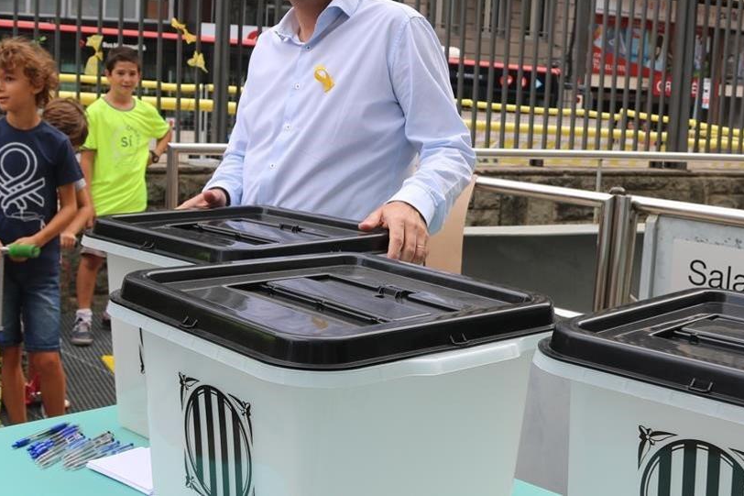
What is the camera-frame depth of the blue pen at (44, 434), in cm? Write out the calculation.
Opposite edges: (12, 447), (70, 424)
Physical size across the line of sight ≈ 10.7 cm
Size in pixels = √((70 - 12)² + (447 - 424)²) = 62 px
Focal length ≈ 970 px
Distance = focal length · physical size / size in pixels = 970 · 10.7 / 62 = 167.4 cm
